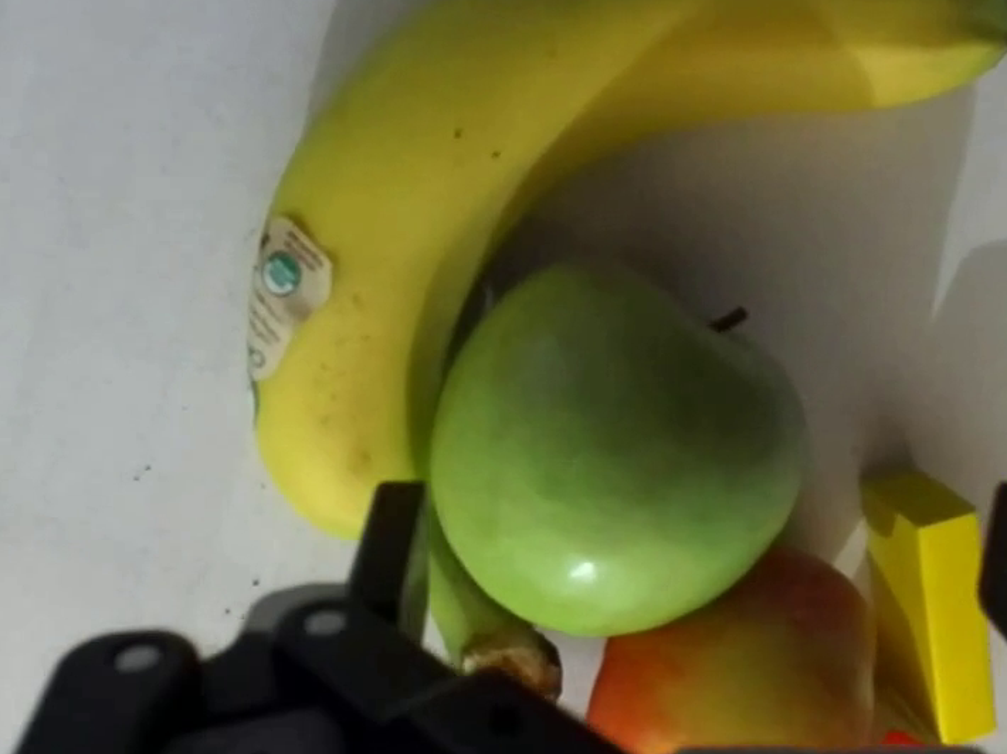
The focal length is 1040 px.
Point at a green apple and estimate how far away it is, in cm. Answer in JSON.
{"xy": [620, 452], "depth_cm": 18.2}
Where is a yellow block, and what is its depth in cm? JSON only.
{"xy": [945, 600], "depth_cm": 23.9}
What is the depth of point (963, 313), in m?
0.247
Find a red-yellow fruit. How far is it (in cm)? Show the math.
Location: (746, 662)
Edges: (603, 659), (875, 642)
Apparent span = √((875 − 603)² + (659 − 642)²) = 273 px
Real span ≈ 5.6 cm
Depth = focal length × real span ÷ apparent span = 1040 × 5.6 ÷ 273 = 21.3 cm
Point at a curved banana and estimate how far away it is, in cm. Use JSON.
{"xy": [470, 146], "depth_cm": 18.6}
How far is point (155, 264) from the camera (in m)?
0.217
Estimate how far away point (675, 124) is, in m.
0.205
